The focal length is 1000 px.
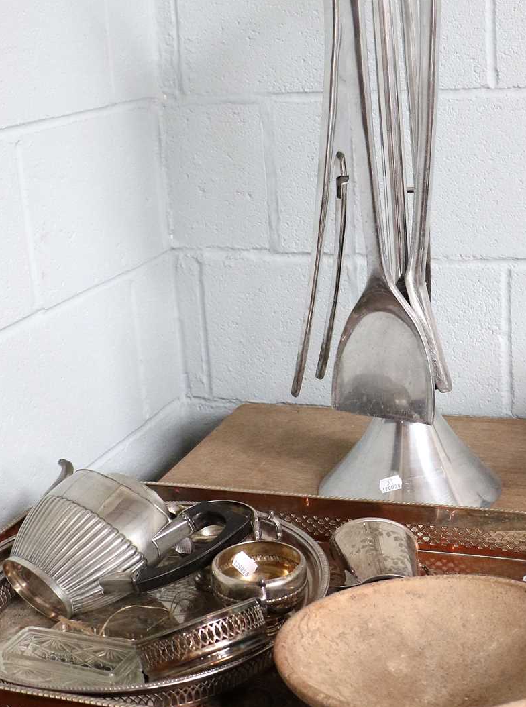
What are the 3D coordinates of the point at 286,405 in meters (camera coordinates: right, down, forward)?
(0.03, 0.06, 1.11)

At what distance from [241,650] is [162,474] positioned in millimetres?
543

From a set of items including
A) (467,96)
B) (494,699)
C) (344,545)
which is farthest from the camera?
(467,96)

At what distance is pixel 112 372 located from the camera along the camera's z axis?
3.32 feet

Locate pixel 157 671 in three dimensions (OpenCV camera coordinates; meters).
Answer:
(-0.06, 0.19, 0.59)

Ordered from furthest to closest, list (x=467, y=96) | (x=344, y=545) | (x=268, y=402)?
1. (x=268, y=402)
2. (x=467, y=96)
3. (x=344, y=545)

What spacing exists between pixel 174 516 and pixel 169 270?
1.37ft

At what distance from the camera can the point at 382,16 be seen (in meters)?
0.72

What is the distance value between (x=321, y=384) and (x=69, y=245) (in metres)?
0.33

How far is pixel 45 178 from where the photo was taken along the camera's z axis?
87 centimetres

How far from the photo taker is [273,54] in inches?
39.7

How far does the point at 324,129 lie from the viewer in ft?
2.53

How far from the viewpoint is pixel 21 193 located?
84 centimetres

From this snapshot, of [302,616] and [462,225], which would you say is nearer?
[302,616]

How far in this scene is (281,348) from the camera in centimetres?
110

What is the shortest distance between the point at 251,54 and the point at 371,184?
0.34m

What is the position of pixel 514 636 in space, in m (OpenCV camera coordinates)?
(0.14, 0.16, 0.58)

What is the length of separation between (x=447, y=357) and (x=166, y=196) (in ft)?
1.15

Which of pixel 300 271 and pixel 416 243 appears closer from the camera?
pixel 416 243

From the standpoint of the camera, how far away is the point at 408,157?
98 centimetres

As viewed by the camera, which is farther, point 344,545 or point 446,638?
point 344,545

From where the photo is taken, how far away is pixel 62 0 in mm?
884

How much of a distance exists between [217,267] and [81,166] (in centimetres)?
22
